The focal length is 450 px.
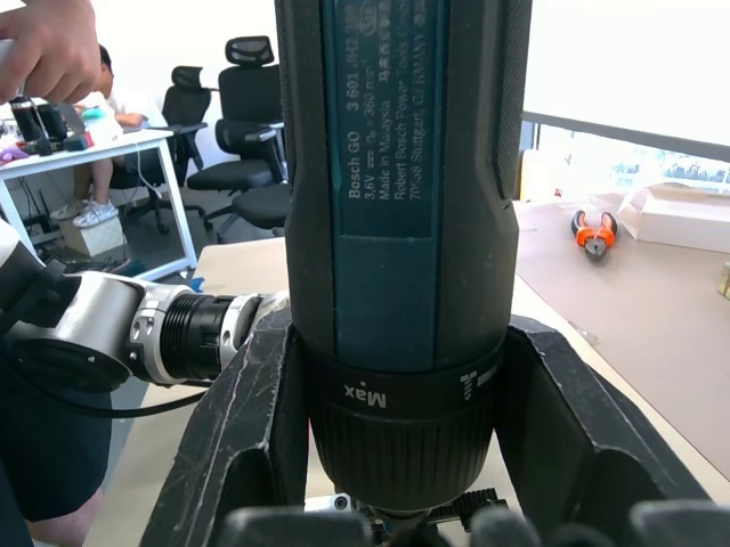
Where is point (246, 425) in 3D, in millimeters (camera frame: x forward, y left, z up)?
(58, 15, -20)

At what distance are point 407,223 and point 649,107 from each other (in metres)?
1.087

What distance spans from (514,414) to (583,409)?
0.019m

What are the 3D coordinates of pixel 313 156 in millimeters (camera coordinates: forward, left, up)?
(62, 7, 16)

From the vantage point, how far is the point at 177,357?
0.277 meters

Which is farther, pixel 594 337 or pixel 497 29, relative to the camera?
pixel 594 337

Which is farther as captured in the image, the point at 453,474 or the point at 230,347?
the point at 230,347

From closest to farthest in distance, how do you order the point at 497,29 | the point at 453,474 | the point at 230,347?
the point at 497,29
the point at 453,474
the point at 230,347

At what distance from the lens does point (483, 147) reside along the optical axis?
0.060 metres

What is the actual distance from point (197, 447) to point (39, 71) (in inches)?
15.86

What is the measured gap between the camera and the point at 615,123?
1.000 meters

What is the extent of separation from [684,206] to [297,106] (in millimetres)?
615

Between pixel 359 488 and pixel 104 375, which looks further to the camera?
pixel 104 375

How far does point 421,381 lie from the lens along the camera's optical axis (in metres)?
0.069

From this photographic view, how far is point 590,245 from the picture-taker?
53.2cm

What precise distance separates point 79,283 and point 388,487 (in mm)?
273

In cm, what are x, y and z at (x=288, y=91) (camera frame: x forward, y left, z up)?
(6.4, 1.1, 2.6)

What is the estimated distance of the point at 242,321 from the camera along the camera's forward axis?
0.274m

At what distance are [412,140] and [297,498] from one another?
0.176 feet

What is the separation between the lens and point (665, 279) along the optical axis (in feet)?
1.545

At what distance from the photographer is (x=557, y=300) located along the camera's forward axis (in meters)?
0.454

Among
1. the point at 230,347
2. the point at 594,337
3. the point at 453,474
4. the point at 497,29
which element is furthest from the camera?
the point at 594,337

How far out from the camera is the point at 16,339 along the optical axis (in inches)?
10.49
